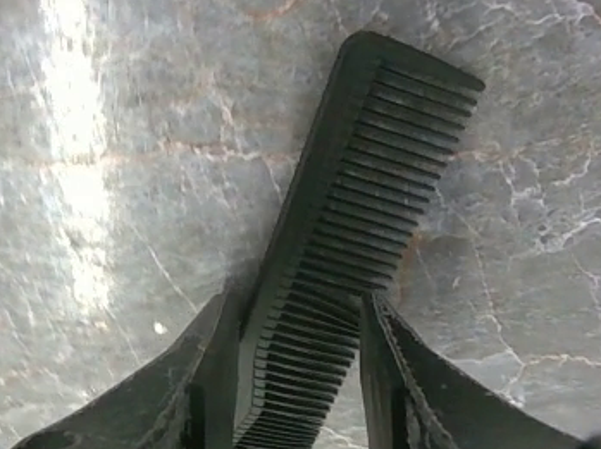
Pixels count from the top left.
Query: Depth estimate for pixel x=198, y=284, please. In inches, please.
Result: 5.9 in
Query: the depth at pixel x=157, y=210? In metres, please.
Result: 0.143 m
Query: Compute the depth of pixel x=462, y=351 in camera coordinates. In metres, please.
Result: 0.156 m
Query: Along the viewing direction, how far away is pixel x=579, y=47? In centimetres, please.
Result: 12.5 cm
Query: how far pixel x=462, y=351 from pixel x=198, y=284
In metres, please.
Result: 0.063 m
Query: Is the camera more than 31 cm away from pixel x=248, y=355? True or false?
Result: False
